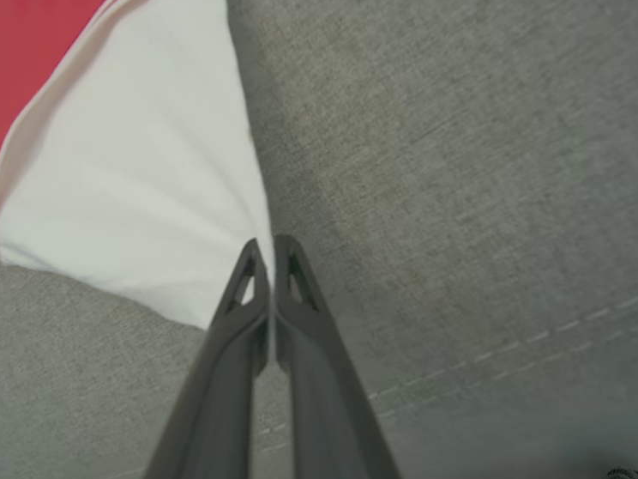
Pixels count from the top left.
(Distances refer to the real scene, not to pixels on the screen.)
Q1. I want to know how far the spot at pixel (434, 15) is from the spot at pixel (489, 445).
A1. 10.5 cm.

Q2. So is the spot at pixel (74, 390) further from the camera than 10 cm, would you say? True or false?
A2. True.

Q3. So how far away from us is the white sleeve at (137, 190) in this picture?
A3. 13.0 cm.

Q4. Need depth of the spot at pixel (483, 165) from the camera.
A4. 10.2 cm.

Q5. Quick one: depth of the spot at pixel (510, 354)?
A5. 10.6 cm.

Q6. From the camera, how far is the spot at pixel (434, 15)?
A6. 10.4 cm.

Q7. Report the depth value at the spot at pixel (489, 445).
A7. 11.2 cm.

Q8. whether the spot at pixel (471, 452) is farther from the viewer than the spot at pixel (45, 247)
True or false?
A8. False.

